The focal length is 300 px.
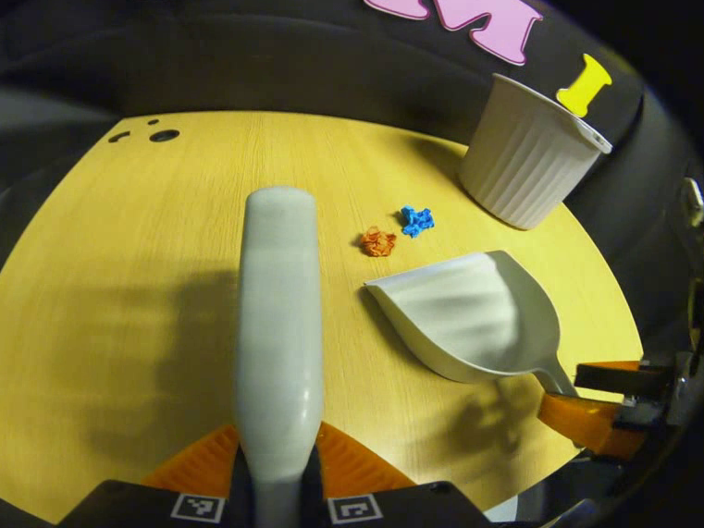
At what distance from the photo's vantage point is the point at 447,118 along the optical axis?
54.8 centimetres

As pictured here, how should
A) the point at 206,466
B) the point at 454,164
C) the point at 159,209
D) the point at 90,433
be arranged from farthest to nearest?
the point at 454,164 → the point at 159,209 → the point at 90,433 → the point at 206,466

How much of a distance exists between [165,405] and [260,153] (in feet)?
1.178

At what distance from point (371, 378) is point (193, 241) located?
20.4 centimetres

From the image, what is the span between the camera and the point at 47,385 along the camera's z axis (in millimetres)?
112

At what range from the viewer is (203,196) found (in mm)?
281

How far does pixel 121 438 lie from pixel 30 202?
50.7cm

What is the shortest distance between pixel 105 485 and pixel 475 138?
0.567m

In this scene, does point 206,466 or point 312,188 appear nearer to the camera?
point 206,466

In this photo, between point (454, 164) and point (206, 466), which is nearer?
point (206, 466)

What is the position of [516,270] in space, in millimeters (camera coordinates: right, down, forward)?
(200, 3, 316)

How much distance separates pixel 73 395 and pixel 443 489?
0.780ft

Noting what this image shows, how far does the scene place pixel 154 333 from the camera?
0.578ft

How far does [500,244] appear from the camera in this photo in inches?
15.66

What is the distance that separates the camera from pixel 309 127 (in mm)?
461

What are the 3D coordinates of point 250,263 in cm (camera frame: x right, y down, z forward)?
(-4.0, -0.1, 11.2)

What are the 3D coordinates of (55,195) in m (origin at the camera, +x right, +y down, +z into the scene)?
(-0.359, -0.117, 0.224)

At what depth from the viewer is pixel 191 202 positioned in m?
0.270

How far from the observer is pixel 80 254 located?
0.624 feet

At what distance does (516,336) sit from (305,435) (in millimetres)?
274

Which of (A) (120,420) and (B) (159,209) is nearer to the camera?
(A) (120,420)

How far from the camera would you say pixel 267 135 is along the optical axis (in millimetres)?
407

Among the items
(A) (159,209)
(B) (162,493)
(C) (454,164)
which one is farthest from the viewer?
(C) (454,164)
